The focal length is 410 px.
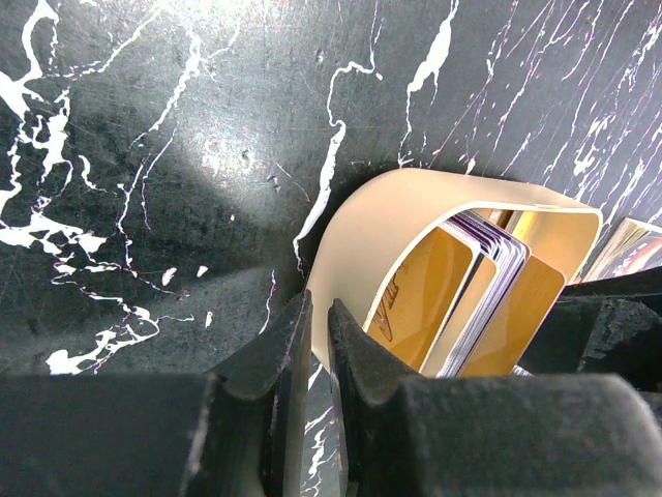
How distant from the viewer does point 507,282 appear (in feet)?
0.484

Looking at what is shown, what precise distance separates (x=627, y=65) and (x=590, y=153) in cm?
5.8

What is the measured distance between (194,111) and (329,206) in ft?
0.218

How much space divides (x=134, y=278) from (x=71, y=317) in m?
0.022

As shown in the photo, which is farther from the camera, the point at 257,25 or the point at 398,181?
the point at 398,181

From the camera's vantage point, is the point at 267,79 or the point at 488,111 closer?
the point at 267,79

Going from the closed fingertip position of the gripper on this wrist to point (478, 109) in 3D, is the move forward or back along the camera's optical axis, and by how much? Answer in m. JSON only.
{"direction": "forward", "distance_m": 0.038}

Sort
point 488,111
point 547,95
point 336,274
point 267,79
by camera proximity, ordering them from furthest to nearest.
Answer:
1. point 547,95
2. point 488,111
3. point 336,274
4. point 267,79

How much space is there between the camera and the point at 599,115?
26.1 centimetres

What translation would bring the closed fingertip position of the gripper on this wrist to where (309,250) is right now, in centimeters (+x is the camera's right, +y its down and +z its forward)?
(-0.4, -1.9, 2.2)

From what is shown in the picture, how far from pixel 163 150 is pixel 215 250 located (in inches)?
1.60

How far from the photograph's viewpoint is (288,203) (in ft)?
0.498

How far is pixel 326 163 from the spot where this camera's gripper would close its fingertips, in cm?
5.2

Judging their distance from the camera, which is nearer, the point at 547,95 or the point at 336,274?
the point at 336,274

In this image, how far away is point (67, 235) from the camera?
11.3cm

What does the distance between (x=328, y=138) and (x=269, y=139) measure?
2.4 centimetres

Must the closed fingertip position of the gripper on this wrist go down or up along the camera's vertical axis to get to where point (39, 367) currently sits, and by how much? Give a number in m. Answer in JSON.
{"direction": "down", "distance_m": 0.018}

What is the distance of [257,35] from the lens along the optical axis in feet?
0.374

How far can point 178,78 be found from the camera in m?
0.108

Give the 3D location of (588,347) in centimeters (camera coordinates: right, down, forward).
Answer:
(11.0, 4.0, 16.6)

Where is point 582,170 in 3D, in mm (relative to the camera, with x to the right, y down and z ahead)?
(188, -59, 291)

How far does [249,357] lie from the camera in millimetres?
88

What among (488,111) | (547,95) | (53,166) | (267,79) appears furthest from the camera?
(547,95)

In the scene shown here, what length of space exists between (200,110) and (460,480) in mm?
113

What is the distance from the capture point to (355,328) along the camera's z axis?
0.107m

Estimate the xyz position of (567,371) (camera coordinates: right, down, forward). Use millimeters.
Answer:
(106, 52, 175)

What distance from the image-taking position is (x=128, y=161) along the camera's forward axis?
4.40 inches
